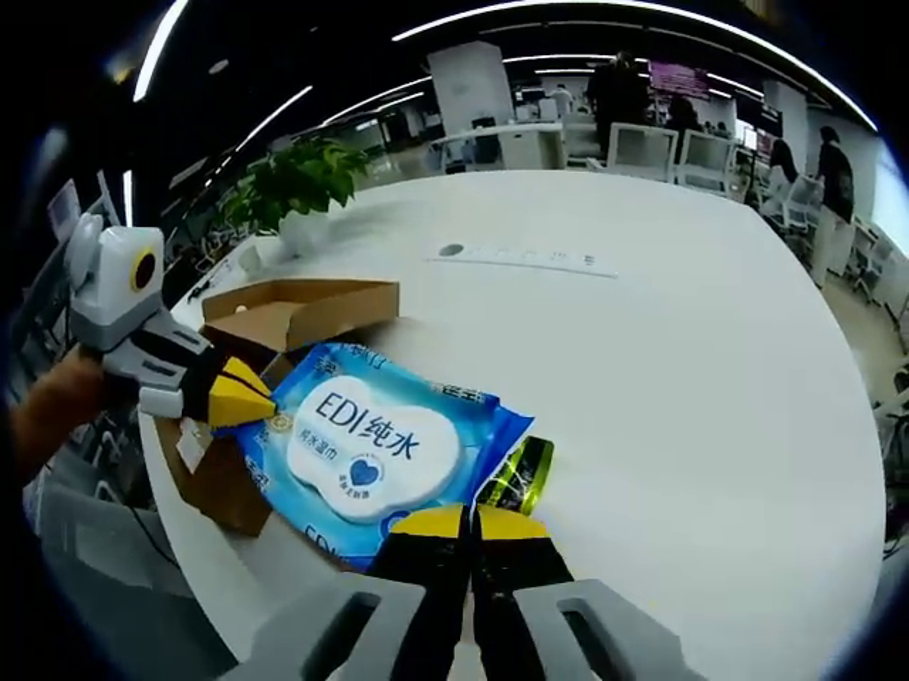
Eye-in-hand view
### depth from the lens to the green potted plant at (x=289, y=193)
That's 49.6 cm.

